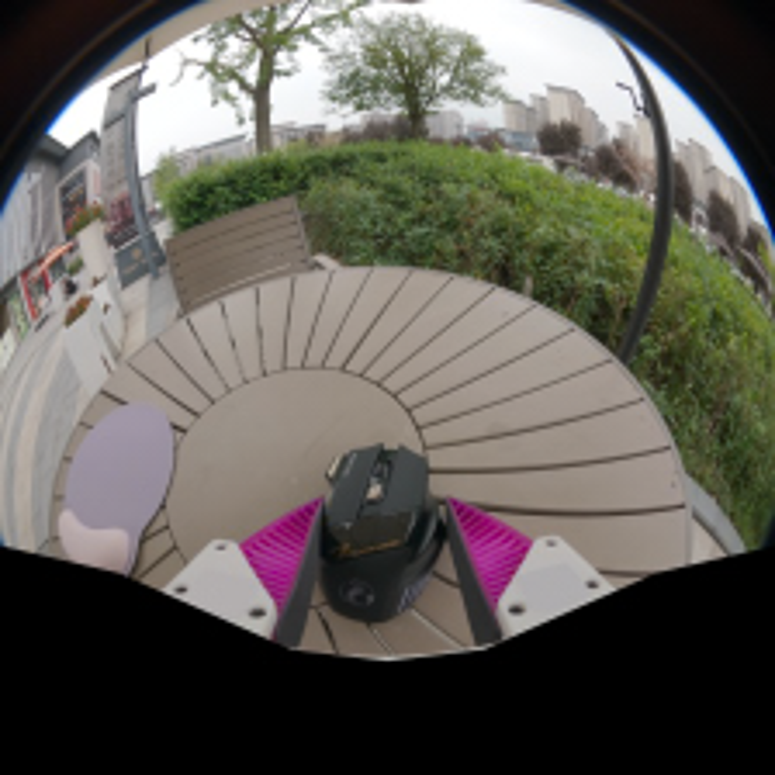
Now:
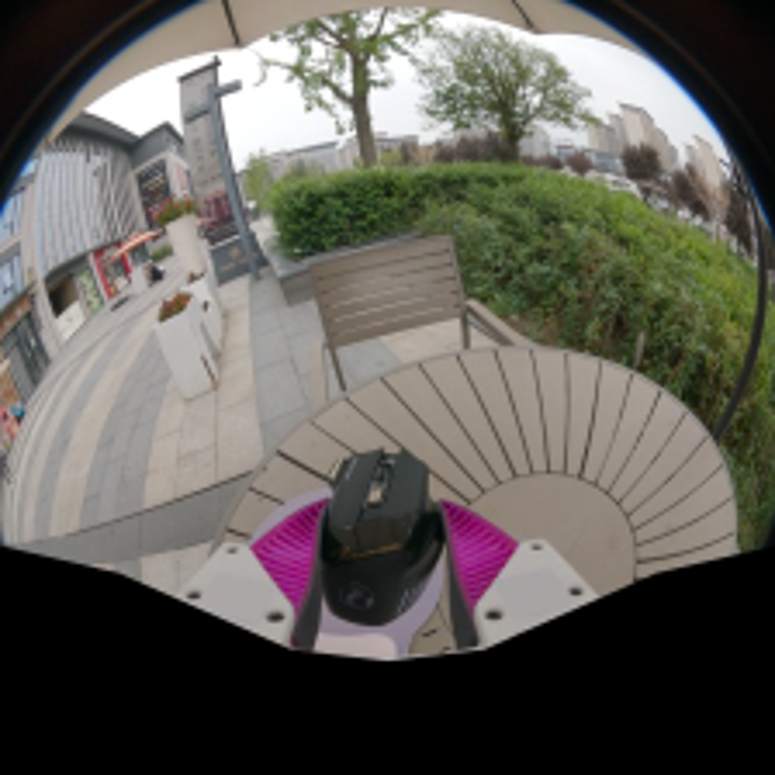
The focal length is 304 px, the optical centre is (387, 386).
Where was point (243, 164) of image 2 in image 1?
[154, 164]
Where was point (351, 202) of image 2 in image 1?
[239, 189]
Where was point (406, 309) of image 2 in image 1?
[253, 270]
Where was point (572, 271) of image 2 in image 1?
[452, 228]
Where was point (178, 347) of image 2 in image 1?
[82, 350]
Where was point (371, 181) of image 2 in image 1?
[260, 166]
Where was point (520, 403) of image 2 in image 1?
[300, 312]
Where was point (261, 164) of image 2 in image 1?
[170, 163]
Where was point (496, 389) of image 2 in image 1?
[280, 305]
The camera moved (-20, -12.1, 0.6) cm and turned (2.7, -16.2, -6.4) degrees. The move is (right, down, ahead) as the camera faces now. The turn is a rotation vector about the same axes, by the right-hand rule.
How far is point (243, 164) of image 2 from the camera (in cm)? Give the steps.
Match in image 1: (154, 164)
Lens distortion: too large to triangulate
Depth by eye ≈ 362.9 cm
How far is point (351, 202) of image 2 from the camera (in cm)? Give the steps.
Match in image 1: (239, 189)
Lens distortion: too large to triangulate
Depth by eye ≈ 283.4 cm
